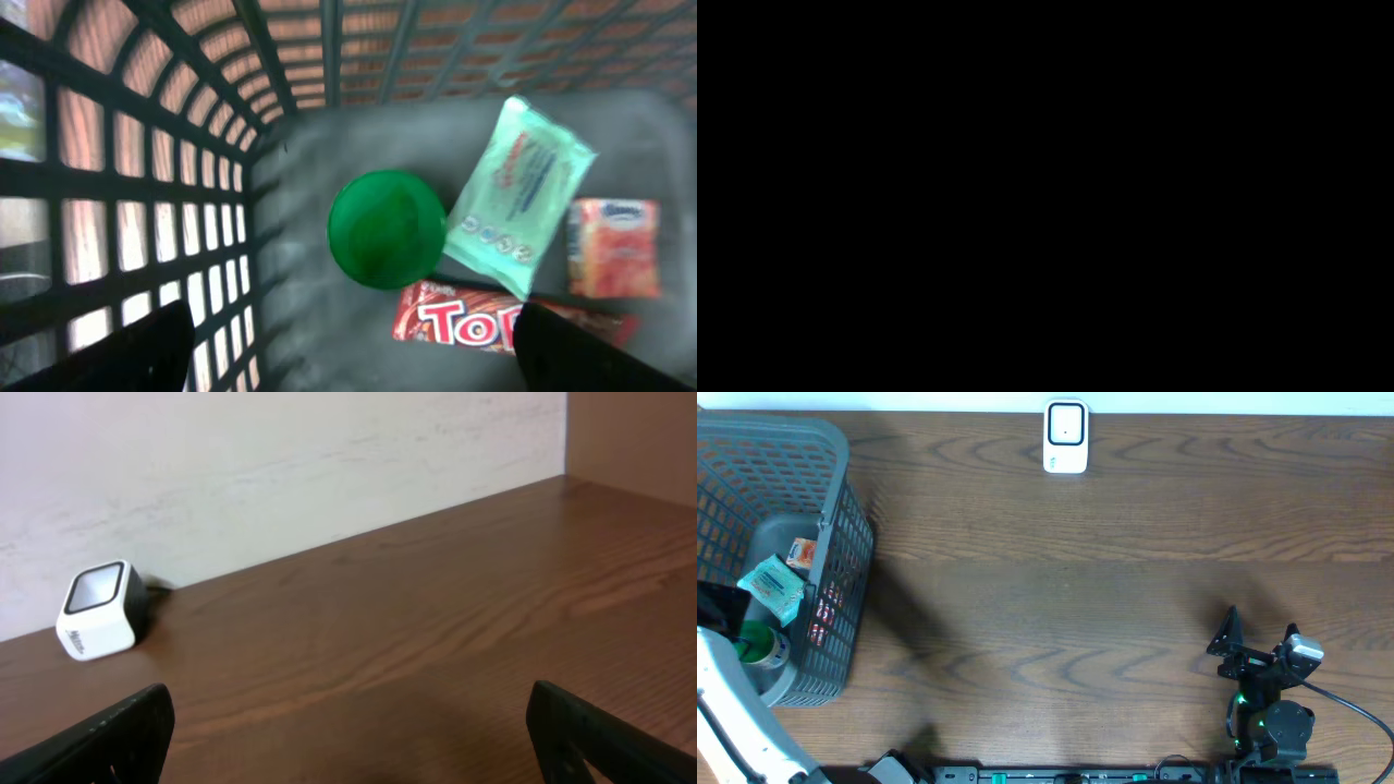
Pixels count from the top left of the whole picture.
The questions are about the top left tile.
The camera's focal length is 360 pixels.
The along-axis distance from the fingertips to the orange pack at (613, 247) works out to 14 cm.
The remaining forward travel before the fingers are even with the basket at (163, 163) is 8 cm.
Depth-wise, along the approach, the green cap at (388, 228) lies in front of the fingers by 9 cm.
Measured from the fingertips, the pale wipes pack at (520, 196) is 21 cm away.
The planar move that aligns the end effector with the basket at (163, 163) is 8 cm to the left and 2 cm up.
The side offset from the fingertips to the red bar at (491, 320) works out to 10 cm to the right.
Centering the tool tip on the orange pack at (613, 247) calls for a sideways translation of 19 cm to the right.
